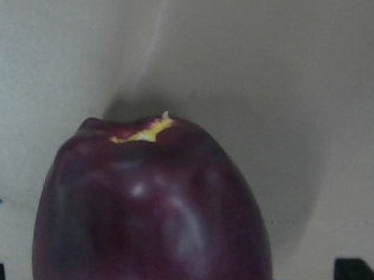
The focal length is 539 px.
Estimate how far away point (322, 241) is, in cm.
21.5
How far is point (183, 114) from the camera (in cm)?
20.6
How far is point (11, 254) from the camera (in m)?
0.224
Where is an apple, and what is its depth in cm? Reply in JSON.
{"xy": [154, 246], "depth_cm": 15.4}
